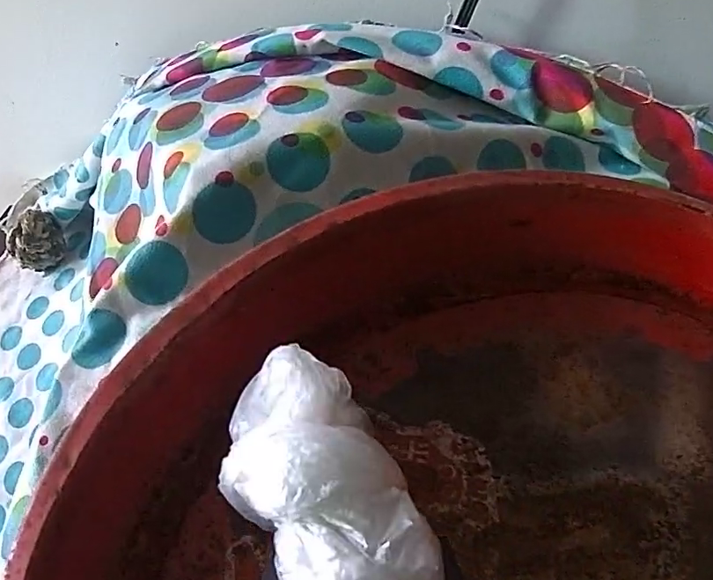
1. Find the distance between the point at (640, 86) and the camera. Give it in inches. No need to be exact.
From the lens, the point at (640, 86) is about 9 in away.
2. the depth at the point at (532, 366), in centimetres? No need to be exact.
The camera sees the point at (532, 366) at a depth of 17 cm.
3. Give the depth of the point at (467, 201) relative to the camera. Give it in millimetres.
Looking through the camera, the point at (467, 201) is about 171 mm away.
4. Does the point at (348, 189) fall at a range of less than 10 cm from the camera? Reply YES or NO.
NO.
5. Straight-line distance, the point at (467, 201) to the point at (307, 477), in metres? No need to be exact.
The real-world distance between the point at (467, 201) and the point at (307, 477) is approximately 0.11 m.
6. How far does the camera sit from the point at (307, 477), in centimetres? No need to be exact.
The distance from the camera to the point at (307, 477) is 10 cm.
